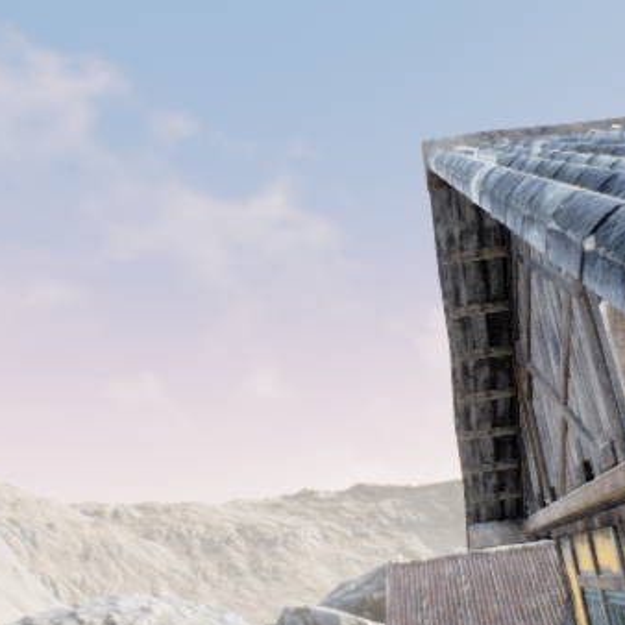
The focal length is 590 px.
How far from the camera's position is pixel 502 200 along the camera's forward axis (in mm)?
1742

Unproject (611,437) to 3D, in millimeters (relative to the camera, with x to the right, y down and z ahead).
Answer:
(1637, 679, 3004)

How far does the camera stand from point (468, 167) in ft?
8.57

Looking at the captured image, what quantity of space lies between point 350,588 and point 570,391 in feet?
134

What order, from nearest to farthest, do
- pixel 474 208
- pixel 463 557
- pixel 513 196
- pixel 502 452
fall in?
pixel 513 196 → pixel 474 208 → pixel 502 452 → pixel 463 557

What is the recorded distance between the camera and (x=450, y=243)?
5.22 m

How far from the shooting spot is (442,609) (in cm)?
2011

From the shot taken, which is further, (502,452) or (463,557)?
(463,557)

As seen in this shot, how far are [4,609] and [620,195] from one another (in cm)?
8952

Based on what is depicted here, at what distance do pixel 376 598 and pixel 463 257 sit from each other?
3964 centimetres

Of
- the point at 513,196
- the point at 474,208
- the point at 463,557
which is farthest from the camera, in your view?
the point at 463,557

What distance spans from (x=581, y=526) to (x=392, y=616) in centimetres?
1791

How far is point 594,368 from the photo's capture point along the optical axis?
3.02m

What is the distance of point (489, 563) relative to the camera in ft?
70.1

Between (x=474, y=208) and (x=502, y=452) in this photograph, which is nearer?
(x=474, y=208)

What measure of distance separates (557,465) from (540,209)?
12.1 feet

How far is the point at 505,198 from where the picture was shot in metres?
1.69

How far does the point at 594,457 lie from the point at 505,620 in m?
19.0

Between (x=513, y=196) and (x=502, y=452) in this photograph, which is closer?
(x=513, y=196)

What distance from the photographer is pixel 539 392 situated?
4749mm

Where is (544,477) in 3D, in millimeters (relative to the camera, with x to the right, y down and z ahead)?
(2019, 1421, 4839)

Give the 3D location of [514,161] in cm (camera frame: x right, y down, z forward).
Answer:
(90, -67, 249)

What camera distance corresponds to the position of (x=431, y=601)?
20.5 metres
